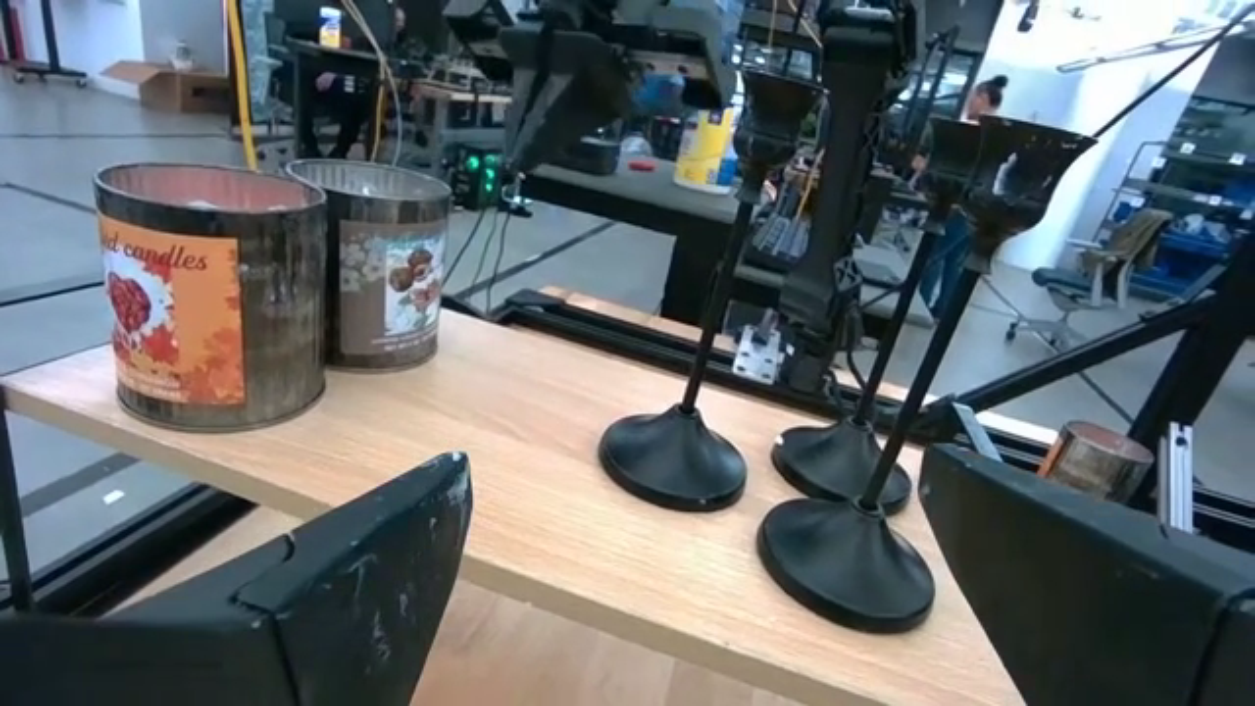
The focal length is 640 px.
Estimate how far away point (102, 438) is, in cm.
23.5
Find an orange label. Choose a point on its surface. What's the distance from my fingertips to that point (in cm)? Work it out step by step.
Where the fingertips would meet: pixel (691, 471), depth ≈ 11.0 cm
Orange label: pixel (171, 281), depth ≈ 21.7 cm
Forward = object depth - fingertip depth = 21.7 - 11.0 = 10.7 cm
Right of the fingertips ≈ -16.9 cm
Down from the fingertips ≈ -4.6 cm
Straight-line distance = √(forward² + right² + down²) = √(10.7² + (-16.9)² + (-4.6)²) = 20.5 cm
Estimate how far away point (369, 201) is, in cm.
29.0
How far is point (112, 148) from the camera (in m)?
4.26
